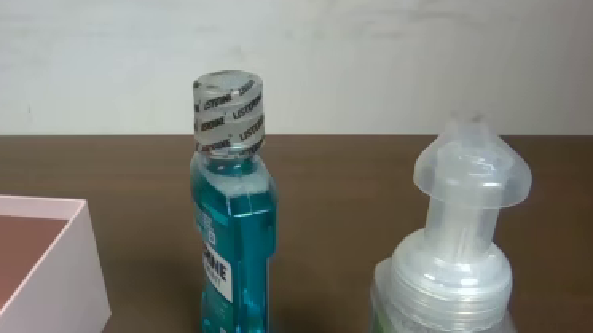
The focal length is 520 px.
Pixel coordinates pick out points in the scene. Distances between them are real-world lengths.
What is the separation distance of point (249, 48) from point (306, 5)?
0.248 ft

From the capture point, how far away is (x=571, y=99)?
2.043 ft

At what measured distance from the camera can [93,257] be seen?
311mm

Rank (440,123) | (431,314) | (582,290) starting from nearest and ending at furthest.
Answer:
(431,314)
(582,290)
(440,123)

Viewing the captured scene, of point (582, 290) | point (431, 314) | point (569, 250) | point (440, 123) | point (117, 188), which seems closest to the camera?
point (431, 314)

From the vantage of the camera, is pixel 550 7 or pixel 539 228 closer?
pixel 539 228

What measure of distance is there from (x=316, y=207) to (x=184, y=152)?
7.45 inches

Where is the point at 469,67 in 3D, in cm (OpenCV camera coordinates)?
(18.2, -10.5, 60.4)

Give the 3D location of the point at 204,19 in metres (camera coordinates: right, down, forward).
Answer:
(-0.102, -0.161, 0.572)

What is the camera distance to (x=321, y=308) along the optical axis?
1.175ft

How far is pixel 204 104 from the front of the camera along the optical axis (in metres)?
0.23

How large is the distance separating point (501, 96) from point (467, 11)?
10.4 cm

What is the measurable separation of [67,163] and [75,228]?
11.96 inches

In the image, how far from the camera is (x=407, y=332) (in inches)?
7.60

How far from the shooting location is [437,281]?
186 mm

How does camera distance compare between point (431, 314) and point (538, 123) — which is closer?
point (431, 314)

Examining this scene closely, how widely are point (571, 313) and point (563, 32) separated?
13.13 inches

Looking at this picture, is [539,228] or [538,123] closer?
[539,228]

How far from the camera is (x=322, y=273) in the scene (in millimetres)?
394

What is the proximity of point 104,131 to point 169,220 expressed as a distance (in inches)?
9.44

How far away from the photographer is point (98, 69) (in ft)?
1.95

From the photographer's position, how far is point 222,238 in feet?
0.77

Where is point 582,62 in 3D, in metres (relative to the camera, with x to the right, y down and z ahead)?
(0.294, -0.106, 0.604)
